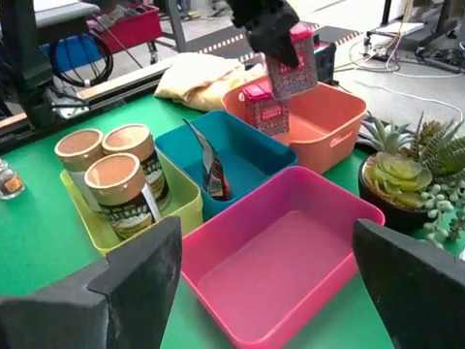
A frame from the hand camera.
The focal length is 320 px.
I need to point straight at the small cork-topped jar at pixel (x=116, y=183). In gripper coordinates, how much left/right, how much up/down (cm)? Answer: 13 left, then 6 down
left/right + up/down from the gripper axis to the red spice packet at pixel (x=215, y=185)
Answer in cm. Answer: 4 left, then 10 down
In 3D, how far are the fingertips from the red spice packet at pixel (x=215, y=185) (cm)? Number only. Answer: 30
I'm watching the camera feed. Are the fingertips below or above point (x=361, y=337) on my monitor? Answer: Above
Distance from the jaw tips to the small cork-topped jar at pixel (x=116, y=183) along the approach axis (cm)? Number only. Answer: 20
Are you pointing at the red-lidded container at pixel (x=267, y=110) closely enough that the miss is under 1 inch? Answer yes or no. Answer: No
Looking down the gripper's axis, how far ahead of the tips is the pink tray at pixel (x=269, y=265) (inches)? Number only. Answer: 8
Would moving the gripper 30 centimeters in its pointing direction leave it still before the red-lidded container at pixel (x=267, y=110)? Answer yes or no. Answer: Yes
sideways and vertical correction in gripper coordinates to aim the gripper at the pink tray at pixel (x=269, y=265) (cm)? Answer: 2 right, then 16 down
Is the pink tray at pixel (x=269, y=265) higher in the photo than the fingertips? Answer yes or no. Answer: No
